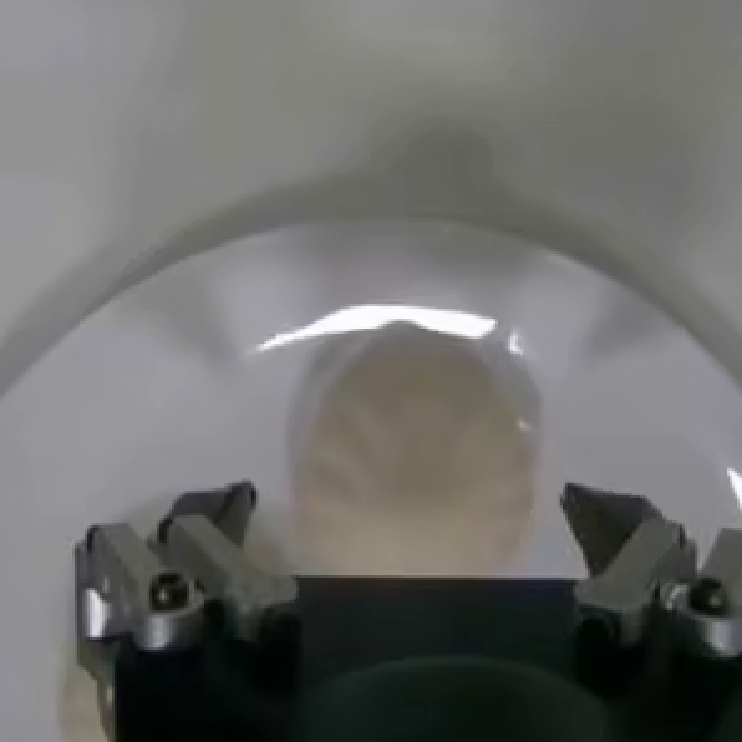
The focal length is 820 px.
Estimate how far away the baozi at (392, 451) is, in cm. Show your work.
Real size ≈ 8.2 cm
Endpoints: (295, 451), (534, 451)
Size in the image = 534 - 295 = 239 px
Depth = focal length × real size / size in the image = 820 × 8.2 / 239 = 28.1 cm
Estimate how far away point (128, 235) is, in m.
0.280
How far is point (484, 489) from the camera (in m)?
0.280
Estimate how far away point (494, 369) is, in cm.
27.9
